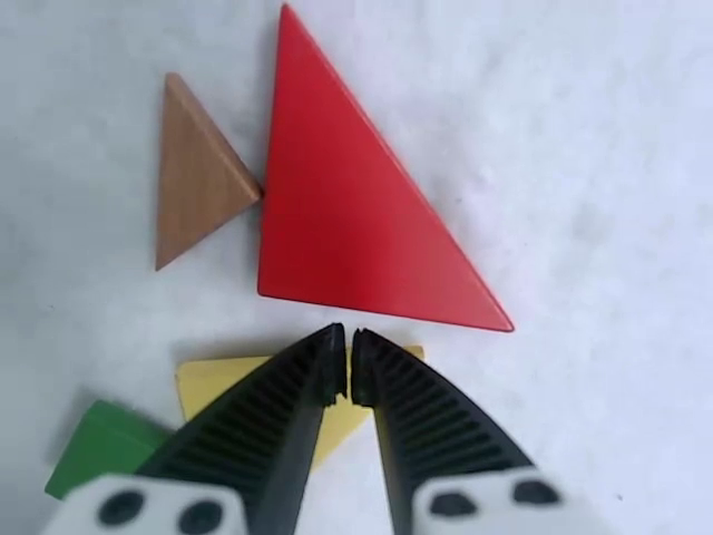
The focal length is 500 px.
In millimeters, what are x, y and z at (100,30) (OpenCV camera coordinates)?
(-60, -54, 113)

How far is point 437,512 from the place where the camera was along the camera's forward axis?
2.82 inches

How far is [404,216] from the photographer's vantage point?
0.118 meters

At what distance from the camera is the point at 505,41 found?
11.1 centimetres

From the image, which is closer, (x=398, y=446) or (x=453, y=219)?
(x=398, y=446)

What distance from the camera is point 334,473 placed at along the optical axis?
0.498 feet

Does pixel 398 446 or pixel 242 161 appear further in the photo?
pixel 242 161

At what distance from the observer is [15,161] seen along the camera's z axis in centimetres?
12.4

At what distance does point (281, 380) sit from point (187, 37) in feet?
0.259

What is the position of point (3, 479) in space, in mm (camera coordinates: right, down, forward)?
(-116, 67, 158)

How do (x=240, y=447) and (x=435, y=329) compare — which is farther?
(x=435, y=329)

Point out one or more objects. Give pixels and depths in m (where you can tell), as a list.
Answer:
- green square (95, 447): 0.140 m
- wooden triangle (195, 180): 0.116 m
- red triangle (347, 223): 0.119 m
- yellow triangle (217, 385)

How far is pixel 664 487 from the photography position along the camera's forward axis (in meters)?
0.147

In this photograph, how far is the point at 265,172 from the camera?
122mm

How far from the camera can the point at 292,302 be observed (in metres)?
0.134

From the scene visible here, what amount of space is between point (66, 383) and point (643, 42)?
0.172m

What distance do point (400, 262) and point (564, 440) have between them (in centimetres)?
7.3

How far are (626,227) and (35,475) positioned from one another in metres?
0.186
